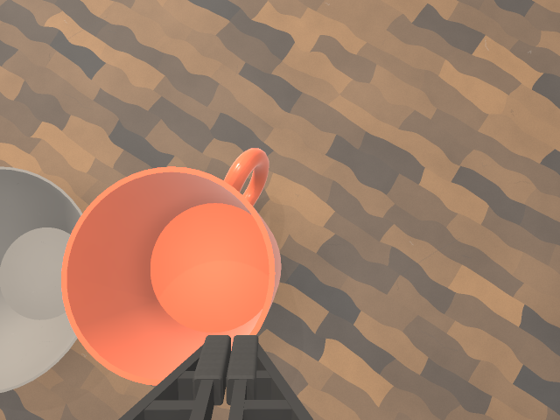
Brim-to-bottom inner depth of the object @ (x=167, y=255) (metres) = 0.097 metres
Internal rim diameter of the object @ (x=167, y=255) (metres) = 0.093 metres
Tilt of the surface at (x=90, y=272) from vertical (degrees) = 0°
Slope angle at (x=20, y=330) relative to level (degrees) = 54°
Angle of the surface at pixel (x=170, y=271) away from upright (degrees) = 90°
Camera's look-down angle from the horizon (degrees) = 83°
